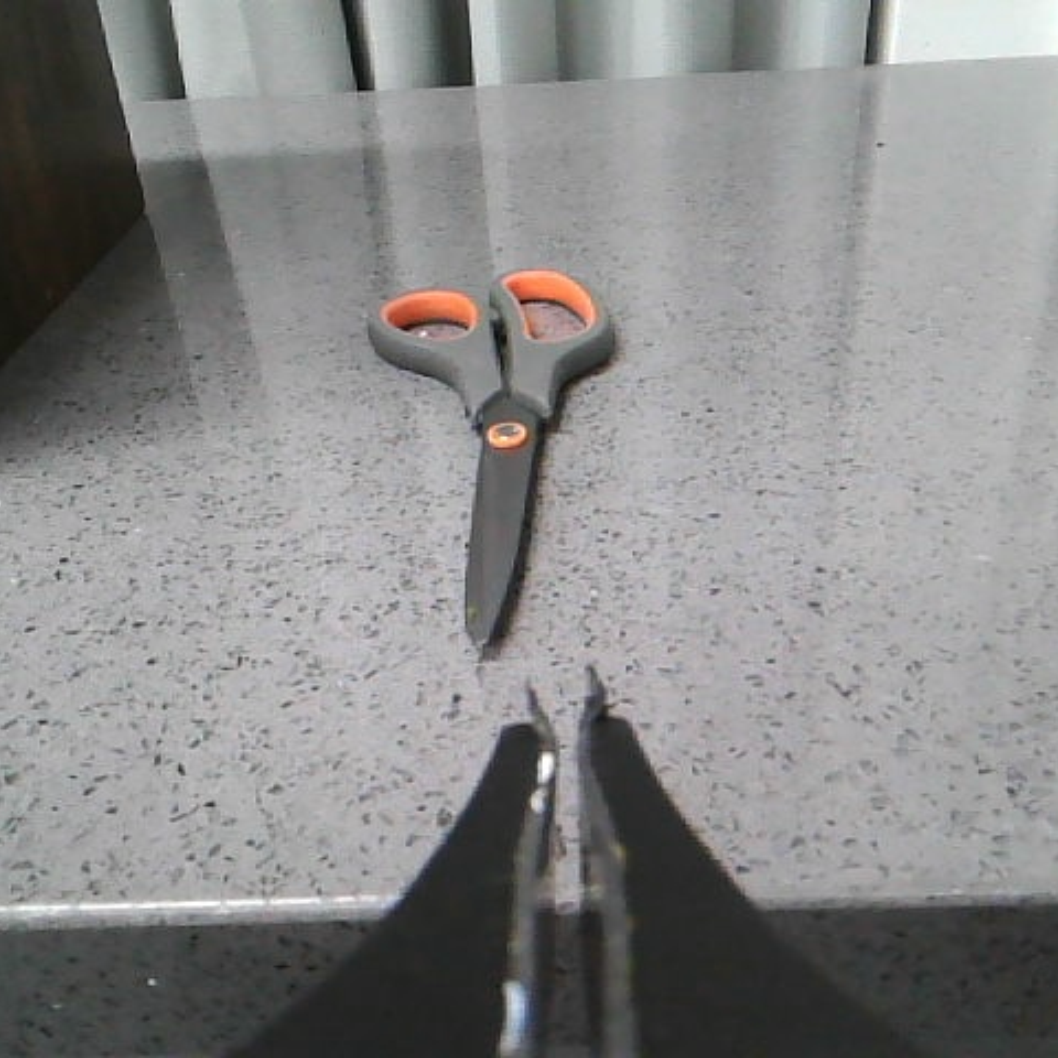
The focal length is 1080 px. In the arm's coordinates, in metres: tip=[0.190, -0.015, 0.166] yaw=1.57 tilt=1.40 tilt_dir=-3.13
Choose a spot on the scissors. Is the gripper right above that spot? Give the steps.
Scissors: pixel (499, 395)
Spot straight below the gripper: below the image
Offset right in the image ≈ -0.019 m
Offset up in the image ≈ 0.195 m
Image right, in the arm's axes = (cos(yaw), sin(yaw)) = (cos(1.57), sin(1.57)) = (0.001, 1.000)
Image up, in the arm's axes = (-sin(yaw), cos(yaw)) = (-1.000, 0.001)
Move = offset right × image right + offset up × image up = -0.019 × (0.001, 1.000) + 0.195 × (-1.000, 0.001) = (-0.195, -0.019) m
Goal = tip + move = (0.190, -0.015) + (-0.195, -0.019) = (-0.005, -0.034) m
Distance to move = √((-0.195)² + (-0.019)²) = 0.196 m
Lined up (within 0.02 m)? 0.196 ≥ 0.02, so no
